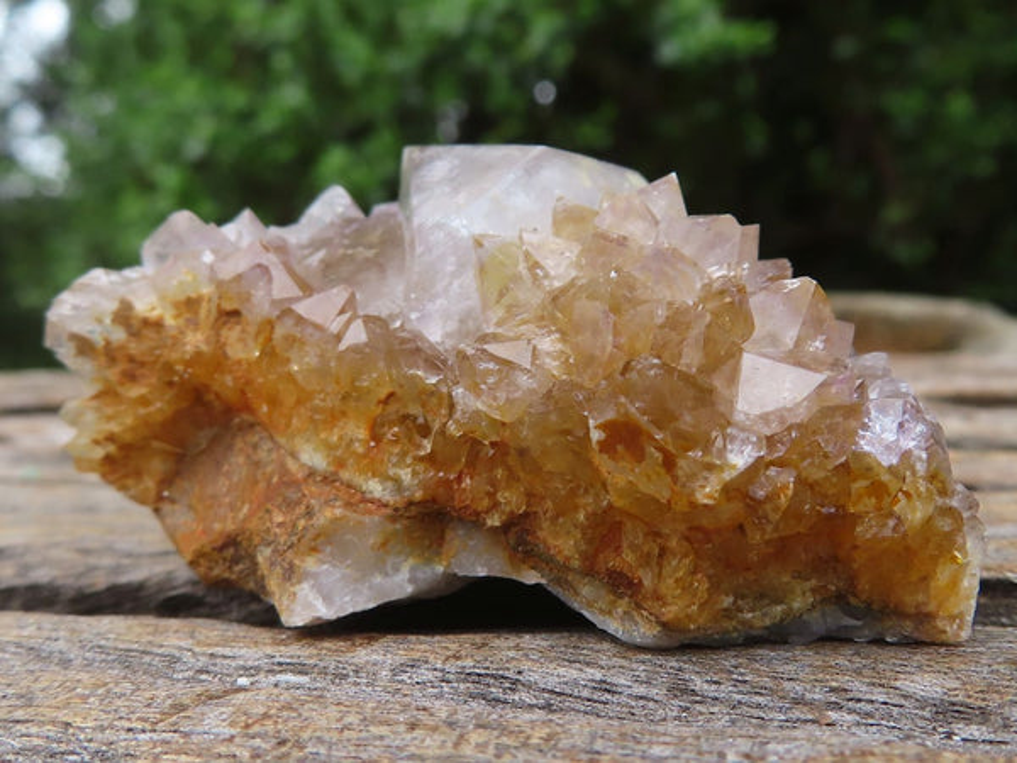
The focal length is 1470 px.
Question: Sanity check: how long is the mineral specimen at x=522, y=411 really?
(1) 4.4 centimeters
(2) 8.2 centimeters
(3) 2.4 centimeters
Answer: 2

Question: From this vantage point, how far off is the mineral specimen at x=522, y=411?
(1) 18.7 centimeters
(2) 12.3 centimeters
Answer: 2

